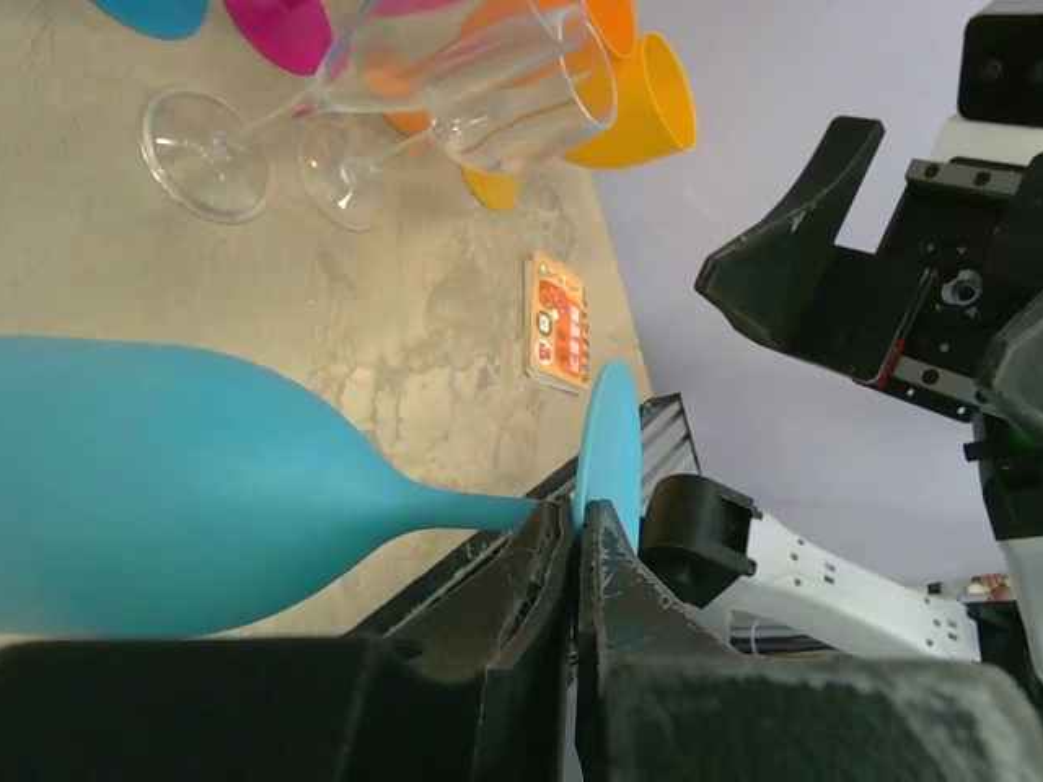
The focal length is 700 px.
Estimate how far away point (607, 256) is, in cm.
73.1
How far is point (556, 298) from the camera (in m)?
0.613
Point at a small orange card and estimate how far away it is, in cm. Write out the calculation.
Pixel: (558, 321)
Opposite edges: (555, 261), (557, 386)
Size in the image = sqrt((557 - 555)^2 + (386 - 261)^2) = 125 px
Physical size: about 11.3 cm
Depth = focal length * physical size / size in the image = 700 * 11.3 / 125 = 63.3 cm
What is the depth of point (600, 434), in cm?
15.3
